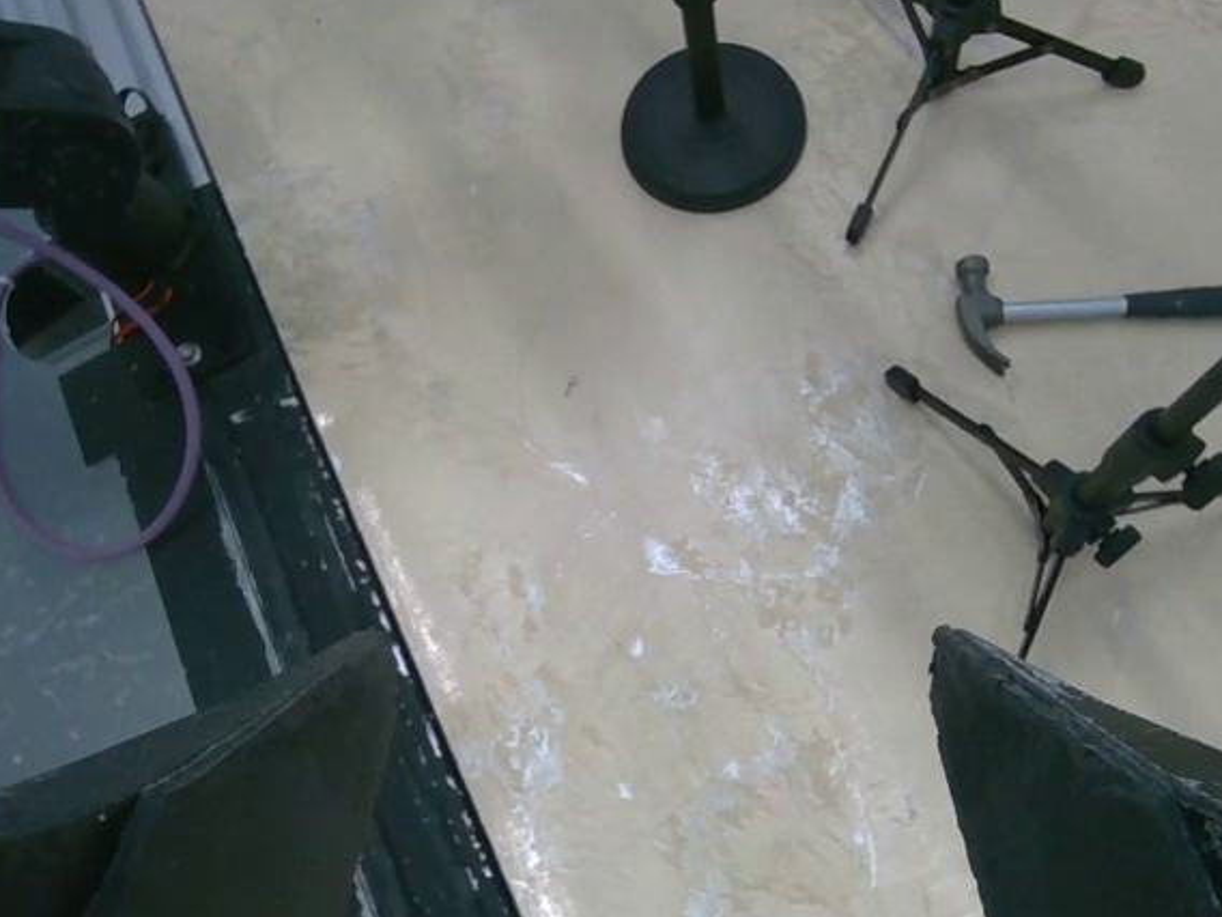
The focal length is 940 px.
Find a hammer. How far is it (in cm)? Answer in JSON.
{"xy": [1188, 302], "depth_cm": 48.1}
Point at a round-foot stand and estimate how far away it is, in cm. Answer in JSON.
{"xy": [713, 117], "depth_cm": 53.5}
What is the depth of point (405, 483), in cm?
52.0
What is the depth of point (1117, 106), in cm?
53.2
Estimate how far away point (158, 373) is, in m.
0.55
